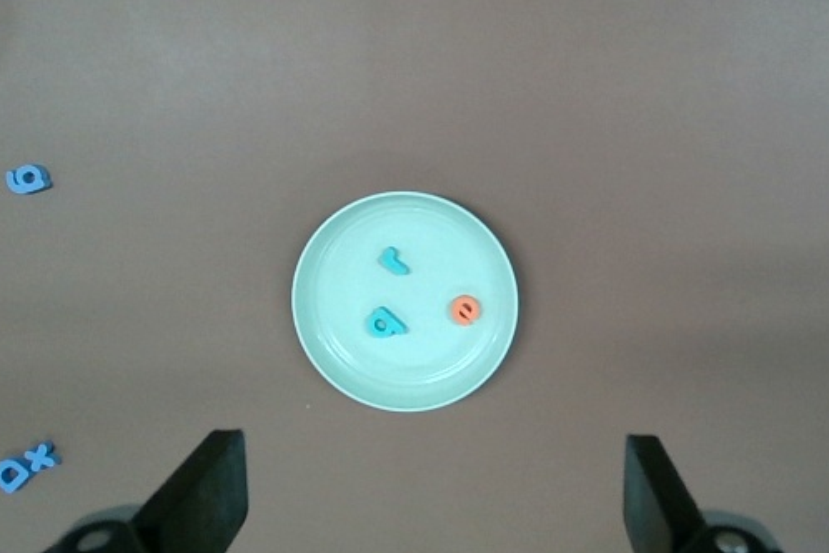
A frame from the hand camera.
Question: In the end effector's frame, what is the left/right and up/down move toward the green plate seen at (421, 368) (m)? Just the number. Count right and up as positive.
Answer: (-0.042, -0.131)

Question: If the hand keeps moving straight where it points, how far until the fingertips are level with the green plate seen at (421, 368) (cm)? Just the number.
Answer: 41.6

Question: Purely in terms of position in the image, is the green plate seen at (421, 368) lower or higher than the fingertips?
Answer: higher

